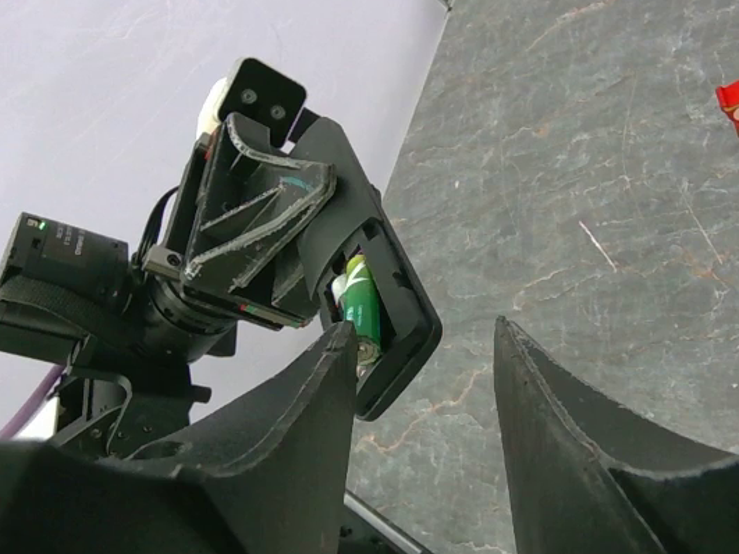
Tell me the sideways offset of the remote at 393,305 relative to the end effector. 0.3 inches to the left
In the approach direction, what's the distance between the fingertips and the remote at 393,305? 0.6 inches
